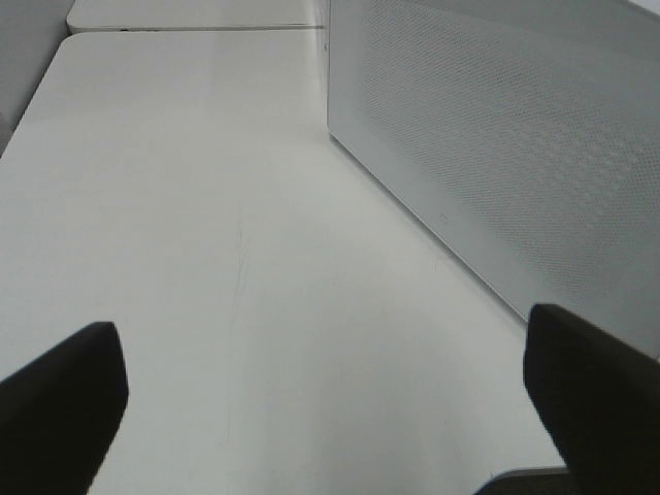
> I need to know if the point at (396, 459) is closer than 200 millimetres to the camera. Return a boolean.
false
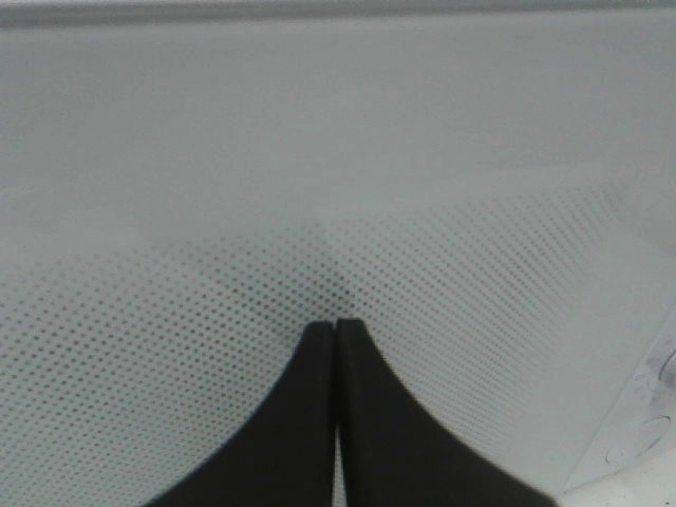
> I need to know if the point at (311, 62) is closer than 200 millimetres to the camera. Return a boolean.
true
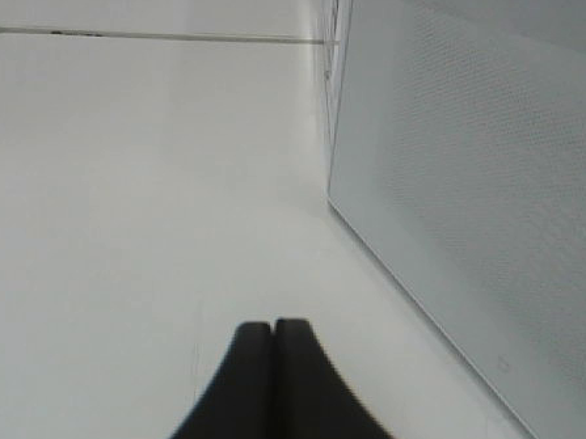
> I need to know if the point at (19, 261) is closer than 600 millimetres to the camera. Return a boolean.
true
